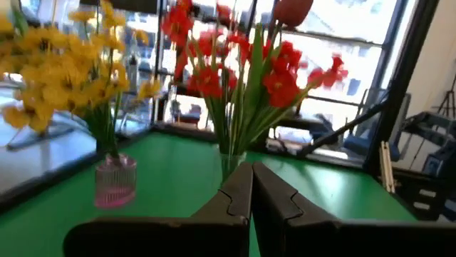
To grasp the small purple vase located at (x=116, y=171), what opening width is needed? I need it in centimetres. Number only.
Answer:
6.1
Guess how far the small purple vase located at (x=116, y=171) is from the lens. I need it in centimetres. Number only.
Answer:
36.4
